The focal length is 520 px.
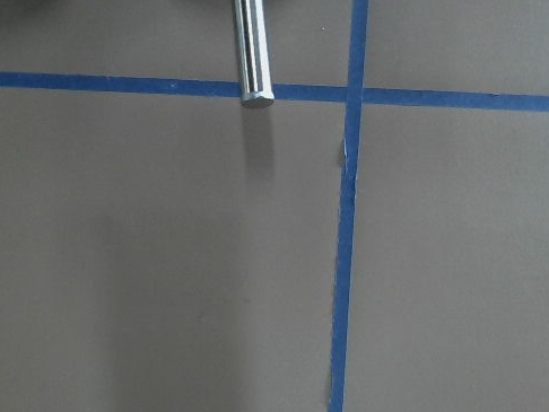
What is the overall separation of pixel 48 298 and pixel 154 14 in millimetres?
201

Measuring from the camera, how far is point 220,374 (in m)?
0.344

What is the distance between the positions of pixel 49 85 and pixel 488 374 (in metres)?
0.346

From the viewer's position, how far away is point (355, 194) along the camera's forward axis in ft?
1.119

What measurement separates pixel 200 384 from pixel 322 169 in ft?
0.537

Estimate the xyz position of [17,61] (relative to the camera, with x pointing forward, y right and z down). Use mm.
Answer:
(348, -169, -95)

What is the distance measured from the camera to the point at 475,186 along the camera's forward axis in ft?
1.111

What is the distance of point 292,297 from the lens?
0.343m

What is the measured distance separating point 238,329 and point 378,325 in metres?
0.092

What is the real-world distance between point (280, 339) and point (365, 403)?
0.070m

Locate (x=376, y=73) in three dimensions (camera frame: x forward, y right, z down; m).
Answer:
(0.340, 0.066, -0.085)

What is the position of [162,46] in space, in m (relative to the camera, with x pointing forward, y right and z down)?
(0.345, -0.073, -0.104)

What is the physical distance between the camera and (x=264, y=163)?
13.51 inches

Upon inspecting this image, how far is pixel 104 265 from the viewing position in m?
0.347

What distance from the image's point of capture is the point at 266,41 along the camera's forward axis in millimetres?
291

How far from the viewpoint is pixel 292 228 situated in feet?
1.124

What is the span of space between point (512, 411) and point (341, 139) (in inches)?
8.30

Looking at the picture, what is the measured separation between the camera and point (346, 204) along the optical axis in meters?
0.341
